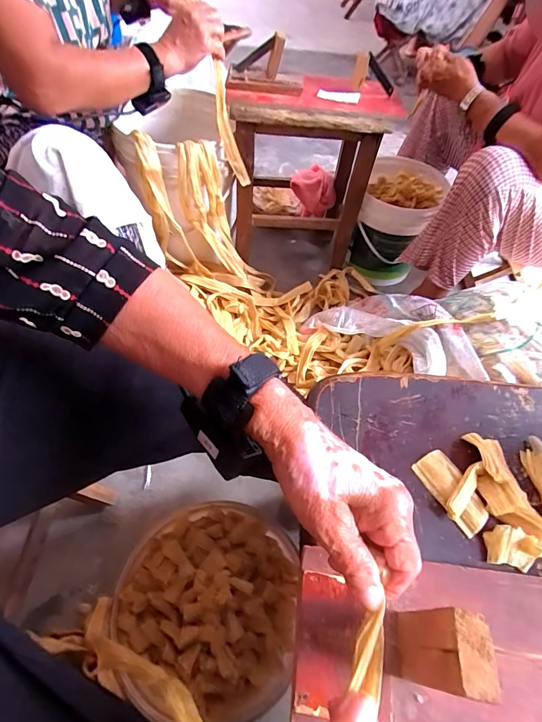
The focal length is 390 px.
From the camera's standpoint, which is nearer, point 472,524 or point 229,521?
point 472,524

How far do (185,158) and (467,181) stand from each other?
555mm

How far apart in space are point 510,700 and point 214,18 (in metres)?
0.917

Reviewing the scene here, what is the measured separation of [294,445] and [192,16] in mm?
726

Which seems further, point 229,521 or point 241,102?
point 241,102

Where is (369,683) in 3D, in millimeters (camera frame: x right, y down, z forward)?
(55, 180, 216)

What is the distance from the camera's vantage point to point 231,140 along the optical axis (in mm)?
794

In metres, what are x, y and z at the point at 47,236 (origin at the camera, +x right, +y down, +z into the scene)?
(-0.148, -0.083, 0.256)

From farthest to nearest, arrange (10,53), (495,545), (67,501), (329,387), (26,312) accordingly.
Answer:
1. (67,501)
2. (10,53)
3. (329,387)
4. (495,545)
5. (26,312)

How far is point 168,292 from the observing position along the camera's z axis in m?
0.271

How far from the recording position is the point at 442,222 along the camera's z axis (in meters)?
0.807

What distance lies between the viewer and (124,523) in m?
0.718

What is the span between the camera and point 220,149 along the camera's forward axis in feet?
2.670

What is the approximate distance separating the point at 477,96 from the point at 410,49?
1.501 m

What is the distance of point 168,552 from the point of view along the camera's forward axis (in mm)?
499

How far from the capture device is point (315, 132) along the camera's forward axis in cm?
80.1

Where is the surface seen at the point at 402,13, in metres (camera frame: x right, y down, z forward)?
(0.572, -1.511, 1.681)

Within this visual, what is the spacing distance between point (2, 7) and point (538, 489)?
2.811ft

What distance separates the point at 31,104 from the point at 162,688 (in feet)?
2.507

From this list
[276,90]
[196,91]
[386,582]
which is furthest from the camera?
[196,91]

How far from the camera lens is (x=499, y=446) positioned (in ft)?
1.280

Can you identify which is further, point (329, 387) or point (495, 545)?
point (329, 387)

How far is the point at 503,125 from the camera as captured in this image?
752 mm
